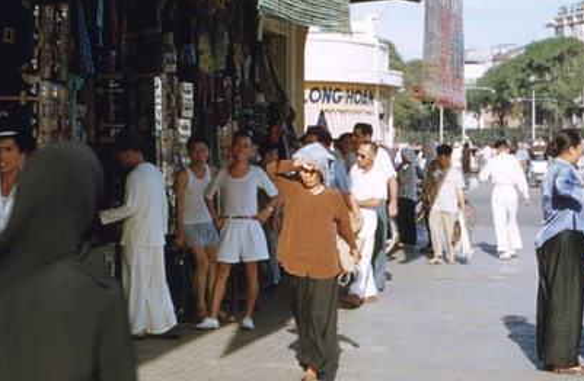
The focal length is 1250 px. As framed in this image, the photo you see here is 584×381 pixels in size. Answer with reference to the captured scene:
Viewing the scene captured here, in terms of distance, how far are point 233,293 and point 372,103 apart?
27361 millimetres

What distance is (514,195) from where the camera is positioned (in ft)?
64.7

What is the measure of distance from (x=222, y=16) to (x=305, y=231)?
6.32 m

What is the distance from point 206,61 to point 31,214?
11.8 meters

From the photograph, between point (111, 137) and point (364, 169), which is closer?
point (111, 137)

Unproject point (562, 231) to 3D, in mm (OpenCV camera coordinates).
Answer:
(2112, 326, 9996)

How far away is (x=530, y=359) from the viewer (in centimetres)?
1087

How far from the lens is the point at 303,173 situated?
9.42 m

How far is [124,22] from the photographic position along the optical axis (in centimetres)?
1226

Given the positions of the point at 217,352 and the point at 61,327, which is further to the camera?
the point at 217,352

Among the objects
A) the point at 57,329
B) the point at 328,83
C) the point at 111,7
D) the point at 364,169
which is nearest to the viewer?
the point at 57,329

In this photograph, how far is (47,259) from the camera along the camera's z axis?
2921 millimetres

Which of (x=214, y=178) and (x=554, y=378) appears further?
(x=214, y=178)

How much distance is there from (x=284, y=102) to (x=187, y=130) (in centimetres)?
436

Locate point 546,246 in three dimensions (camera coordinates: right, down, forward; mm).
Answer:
(2001, 443, 10056)

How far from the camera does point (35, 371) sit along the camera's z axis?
2.86 m

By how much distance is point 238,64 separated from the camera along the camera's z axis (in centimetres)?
1611

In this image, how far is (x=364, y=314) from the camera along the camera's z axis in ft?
44.4

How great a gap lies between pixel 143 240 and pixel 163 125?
200 cm

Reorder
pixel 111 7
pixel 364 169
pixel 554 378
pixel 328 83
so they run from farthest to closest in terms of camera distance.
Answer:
pixel 328 83, pixel 364 169, pixel 111 7, pixel 554 378

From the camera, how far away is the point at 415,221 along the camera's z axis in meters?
23.0

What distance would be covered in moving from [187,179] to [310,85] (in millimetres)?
26377

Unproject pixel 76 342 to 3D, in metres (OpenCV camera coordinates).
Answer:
(-0.50, 0.36, 2.89)
